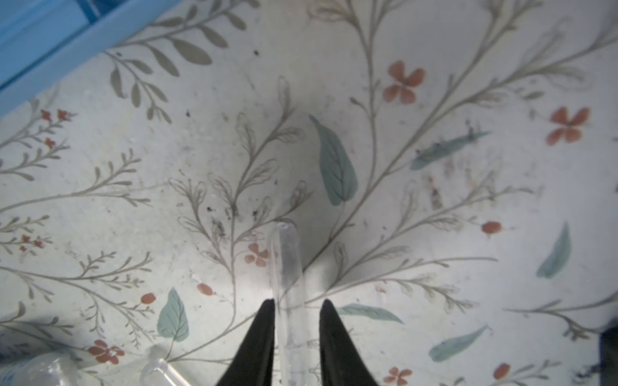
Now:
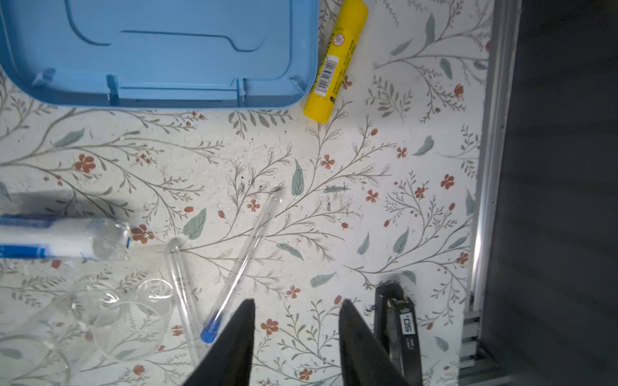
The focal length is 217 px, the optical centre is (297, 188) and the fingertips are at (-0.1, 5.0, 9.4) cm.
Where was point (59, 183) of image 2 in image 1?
out of view
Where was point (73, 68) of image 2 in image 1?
out of view
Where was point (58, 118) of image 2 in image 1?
out of view
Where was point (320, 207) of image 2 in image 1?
[413, 209]
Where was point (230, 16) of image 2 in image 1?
out of view
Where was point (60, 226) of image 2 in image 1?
out of view
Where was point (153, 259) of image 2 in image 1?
[142, 380]
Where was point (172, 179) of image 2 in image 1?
[91, 259]
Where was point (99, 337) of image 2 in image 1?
out of view
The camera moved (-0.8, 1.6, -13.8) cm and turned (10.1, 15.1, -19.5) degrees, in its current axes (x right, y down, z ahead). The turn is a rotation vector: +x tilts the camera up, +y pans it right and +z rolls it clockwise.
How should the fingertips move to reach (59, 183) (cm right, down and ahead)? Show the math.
Same point in image 1: out of view, so can't triangulate
Depth by eye ≈ 19.3 cm
Right of the camera = (x − centre x) × depth / focal length = (59 − 297) × 19.3 / 217 = -21.2 cm
Down from the camera = (y − centre y) × depth / focal length = (183 − 188) × 19.3 / 217 = -0.4 cm
Offset = (right, down, depth) − fingertips = (-21.2, -0.4, 19.3) − (-0.1, 5.0, 9.4) = (-21.1, -5.4, 9.9) cm
Between the fingers? no
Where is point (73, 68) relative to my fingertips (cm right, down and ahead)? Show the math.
Same point in image 1: out of view, so can't triangulate
Depth by eye ≈ 17.8 cm
Right of the camera ≈ -18.5 cm
Down from the camera ≈ -9.2 cm
Offset = (right, down, depth) − fingertips = (-18.5, -9.2, 17.8) − (-0.1, 5.0, 9.4) = (-18.4, -14.2, 8.4) cm
Between the fingers? no
